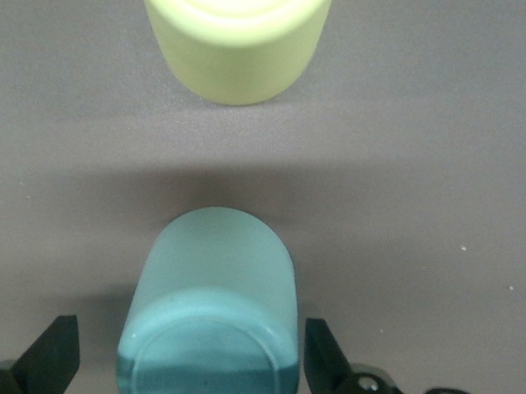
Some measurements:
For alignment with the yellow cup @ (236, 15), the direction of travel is right.
